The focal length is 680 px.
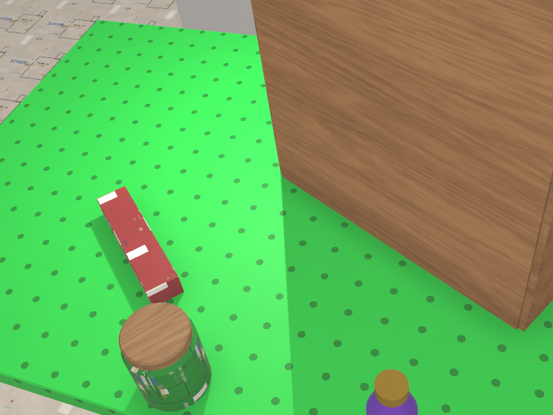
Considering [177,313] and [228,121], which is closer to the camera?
[177,313]

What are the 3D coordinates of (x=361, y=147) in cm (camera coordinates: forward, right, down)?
(80.4, 10.0, -7.1)

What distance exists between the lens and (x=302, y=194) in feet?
3.20

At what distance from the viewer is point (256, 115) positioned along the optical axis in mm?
1111

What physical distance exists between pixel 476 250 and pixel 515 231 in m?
0.07

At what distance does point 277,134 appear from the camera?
0.94 m

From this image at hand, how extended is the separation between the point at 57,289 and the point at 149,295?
0.15 m

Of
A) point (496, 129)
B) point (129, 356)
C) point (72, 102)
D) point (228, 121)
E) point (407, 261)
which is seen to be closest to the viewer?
point (496, 129)

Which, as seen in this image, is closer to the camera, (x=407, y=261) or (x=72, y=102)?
(x=407, y=261)

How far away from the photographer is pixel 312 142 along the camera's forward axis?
881 mm

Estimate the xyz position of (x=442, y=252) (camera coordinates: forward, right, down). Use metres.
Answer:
(0.804, 0.196, 0.053)

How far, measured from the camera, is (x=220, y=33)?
1292mm

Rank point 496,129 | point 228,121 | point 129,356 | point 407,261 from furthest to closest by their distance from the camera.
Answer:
1. point 228,121
2. point 407,261
3. point 129,356
4. point 496,129

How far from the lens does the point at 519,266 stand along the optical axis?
2.334 ft

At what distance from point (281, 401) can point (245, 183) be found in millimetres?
355

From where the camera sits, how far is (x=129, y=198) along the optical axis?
96.5cm

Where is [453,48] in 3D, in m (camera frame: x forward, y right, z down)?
(0.602, 0.157, -0.141)

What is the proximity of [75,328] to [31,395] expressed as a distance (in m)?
1.03

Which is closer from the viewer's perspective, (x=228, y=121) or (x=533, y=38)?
(x=533, y=38)

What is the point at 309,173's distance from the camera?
93.6 cm

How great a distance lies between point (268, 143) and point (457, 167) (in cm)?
42.0

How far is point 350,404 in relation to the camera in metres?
0.75

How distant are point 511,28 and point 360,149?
0.29 m
